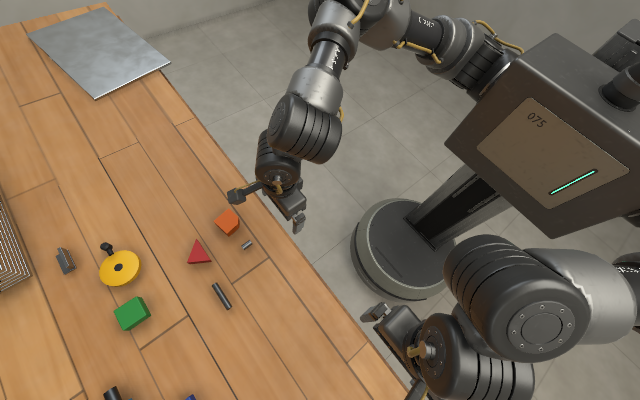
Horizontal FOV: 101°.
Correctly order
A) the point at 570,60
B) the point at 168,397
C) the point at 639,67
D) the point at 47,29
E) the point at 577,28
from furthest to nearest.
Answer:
1. the point at 577,28
2. the point at 47,29
3. the point at 168,397
4. the point at 570,60
5. the point at 639,67

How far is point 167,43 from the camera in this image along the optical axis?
2159mm

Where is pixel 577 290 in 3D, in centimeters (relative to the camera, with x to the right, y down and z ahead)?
(17.8, 6.2, 18.3)

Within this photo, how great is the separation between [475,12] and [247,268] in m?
2.96

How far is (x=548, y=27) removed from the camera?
206.7 cm

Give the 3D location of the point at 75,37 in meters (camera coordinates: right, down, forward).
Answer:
(-0.939, -0.624, 1.021)

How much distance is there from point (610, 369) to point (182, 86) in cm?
319.2

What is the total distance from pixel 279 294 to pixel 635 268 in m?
0.64

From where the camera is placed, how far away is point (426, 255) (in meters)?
1.34

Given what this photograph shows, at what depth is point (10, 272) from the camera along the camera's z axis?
1.992ft

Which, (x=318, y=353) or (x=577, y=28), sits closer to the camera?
(x=318, y=353)

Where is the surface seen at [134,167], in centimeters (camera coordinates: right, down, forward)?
(-57.4, -10.1, 82.3)

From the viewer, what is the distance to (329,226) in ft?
5.32

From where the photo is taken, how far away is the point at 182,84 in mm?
1984

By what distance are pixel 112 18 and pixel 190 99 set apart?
84.2cm

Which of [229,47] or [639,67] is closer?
[639,67]

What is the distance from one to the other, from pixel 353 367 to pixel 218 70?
221.4cm

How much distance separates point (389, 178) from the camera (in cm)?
183.2

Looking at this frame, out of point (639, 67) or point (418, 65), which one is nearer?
point (639, 67)

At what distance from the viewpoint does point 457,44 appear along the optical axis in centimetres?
53.0

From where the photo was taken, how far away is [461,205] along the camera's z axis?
3.499 ft

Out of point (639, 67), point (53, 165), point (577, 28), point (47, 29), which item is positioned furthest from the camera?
point (577, 28)

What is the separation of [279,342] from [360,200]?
1.18 meters
